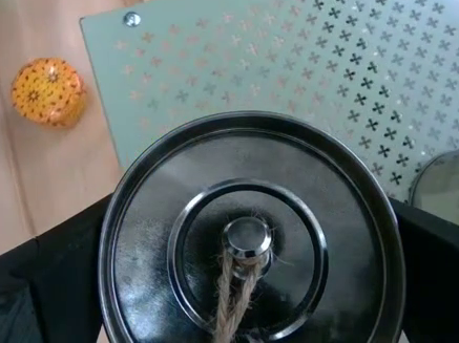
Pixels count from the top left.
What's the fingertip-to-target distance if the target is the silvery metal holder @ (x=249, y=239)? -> 28 mm
